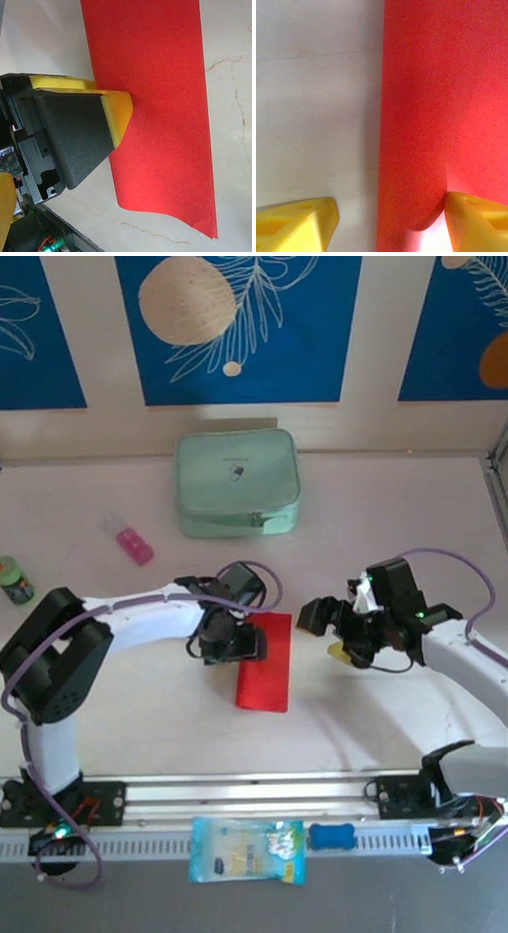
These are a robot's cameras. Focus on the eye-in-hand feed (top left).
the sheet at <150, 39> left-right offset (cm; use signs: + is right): +0.4
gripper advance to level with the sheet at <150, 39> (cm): 11.6
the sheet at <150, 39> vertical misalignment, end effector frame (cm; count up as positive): +1.2
